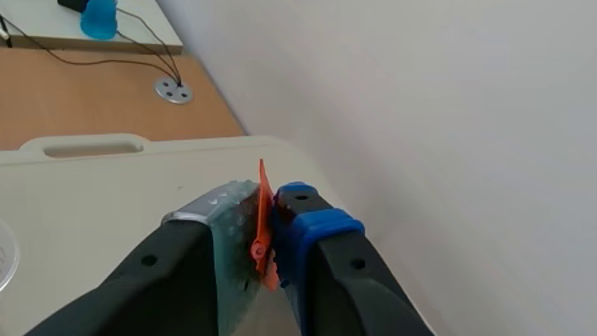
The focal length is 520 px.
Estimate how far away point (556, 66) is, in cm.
58.0
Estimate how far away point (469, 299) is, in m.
0.703
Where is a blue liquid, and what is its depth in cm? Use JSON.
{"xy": [100, 14], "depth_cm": 99.9}
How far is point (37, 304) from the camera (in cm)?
40.9
